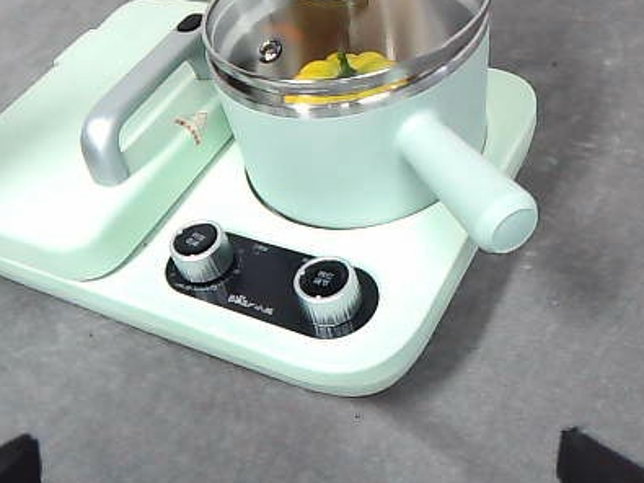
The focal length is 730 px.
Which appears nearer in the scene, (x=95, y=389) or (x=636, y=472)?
(x=636, y=472)

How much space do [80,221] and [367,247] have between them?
0.169 metres

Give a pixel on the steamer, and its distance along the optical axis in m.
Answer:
(351,154), 0.384 m

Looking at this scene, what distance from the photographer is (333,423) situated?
1.318 feet

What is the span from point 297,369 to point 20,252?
0.197m

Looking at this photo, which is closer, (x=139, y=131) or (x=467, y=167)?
(x=467, y=167)

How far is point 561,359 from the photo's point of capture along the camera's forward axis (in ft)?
1.322

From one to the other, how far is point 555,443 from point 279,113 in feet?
0.709

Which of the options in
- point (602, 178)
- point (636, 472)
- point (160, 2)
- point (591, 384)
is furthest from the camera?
point (160, 2)

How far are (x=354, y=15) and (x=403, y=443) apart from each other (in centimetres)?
22.9

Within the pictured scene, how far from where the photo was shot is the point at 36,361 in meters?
0.479

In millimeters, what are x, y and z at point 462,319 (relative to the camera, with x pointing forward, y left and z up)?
(434, -83, -46)

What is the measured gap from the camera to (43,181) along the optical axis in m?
0.461

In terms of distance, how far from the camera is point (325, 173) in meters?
0.395

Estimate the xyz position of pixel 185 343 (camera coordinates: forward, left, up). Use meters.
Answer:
(0.425, 0.080, -0.060)

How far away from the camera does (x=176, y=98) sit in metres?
0.477

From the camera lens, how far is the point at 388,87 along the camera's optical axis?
0.364m

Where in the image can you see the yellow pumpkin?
(338,69)

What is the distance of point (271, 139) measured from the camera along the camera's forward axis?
39.1 centimetres
